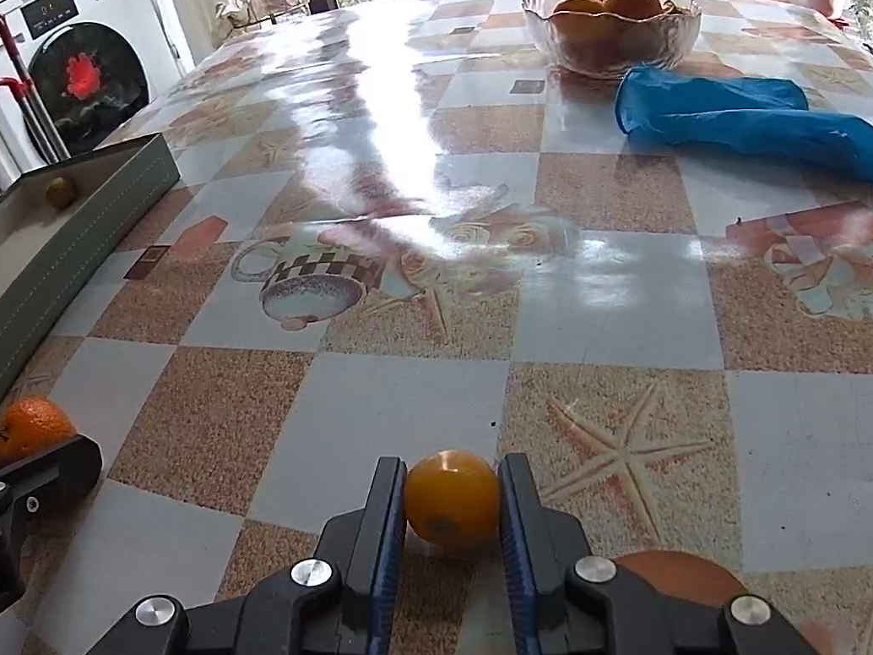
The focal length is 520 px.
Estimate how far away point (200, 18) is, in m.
1.37
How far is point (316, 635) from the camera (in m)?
0.07
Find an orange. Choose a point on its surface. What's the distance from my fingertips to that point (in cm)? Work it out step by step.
Where the fingertips would meet: pixel (452, 488), depth ~ 12.9 cm
Orange: pixel (450, 488), depth ~ 11.0 cm
Ahead = object depth - fingertip depth = 11.0 - 12.9 = -1.9 cm
Right of the fingertips ~ -0.1 cm
Down from the fingertips ~ -0.5 cm
Distance = sqrt(ahead**2 + right**2 + down**2) = sqrt((-1.9)**2 + (-0.1)**2 + (-0.5)**2) = 2.0 cm
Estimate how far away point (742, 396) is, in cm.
13.3
